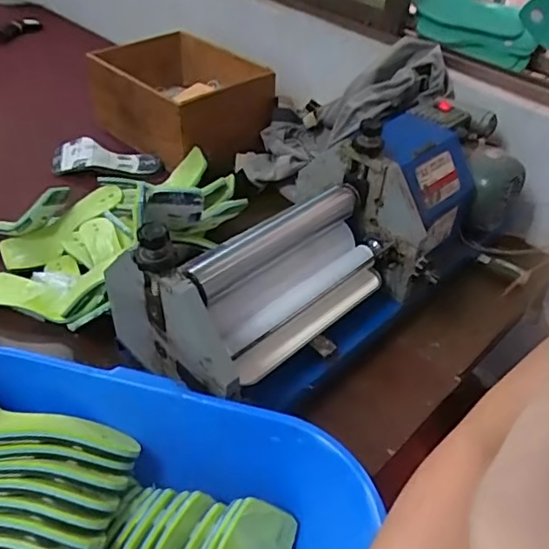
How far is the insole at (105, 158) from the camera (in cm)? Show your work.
Edge pixels: (52, 158), (161, 161)
Real span ≈ 22.6 cm
Span in the image = √((161 - 52)² + (161 - 158)²) = 109 px
Focal length ≈ 550 px
Distance = focal length × real span / span in the image = 550 × 22.6 / 109 = 114.0 cm
